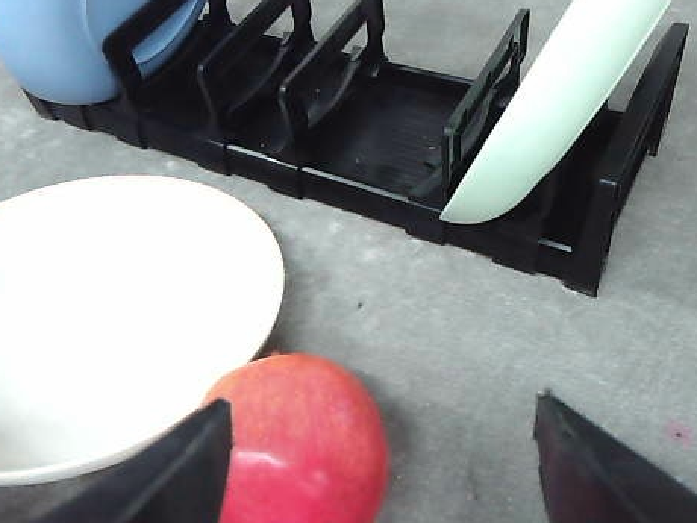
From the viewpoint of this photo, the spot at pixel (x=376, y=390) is 32cm away.
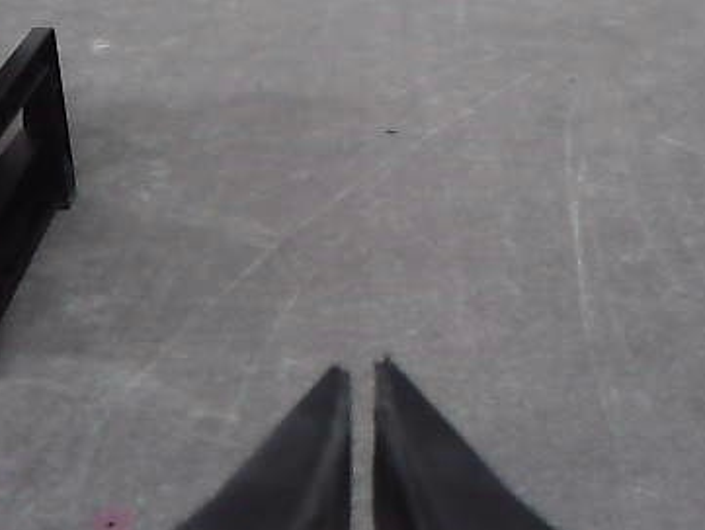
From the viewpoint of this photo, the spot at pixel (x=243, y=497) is 9cm away.
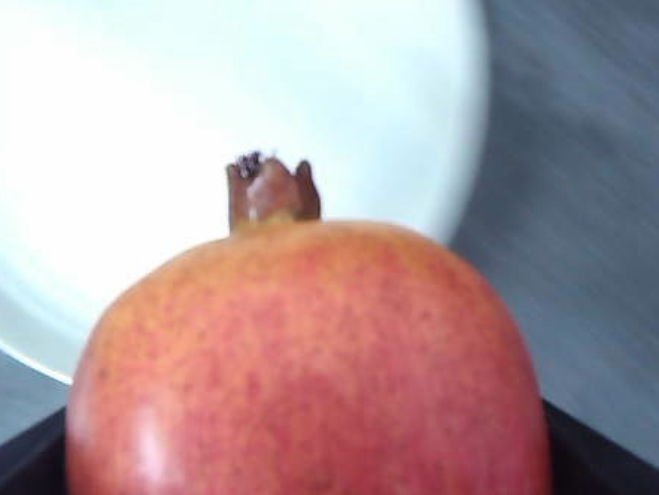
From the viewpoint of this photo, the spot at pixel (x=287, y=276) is 9cm away.
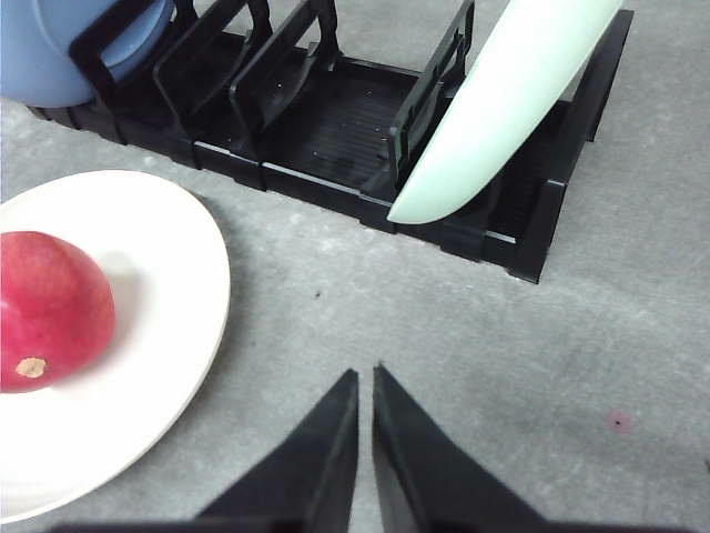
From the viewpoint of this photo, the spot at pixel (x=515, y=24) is 14cm away.
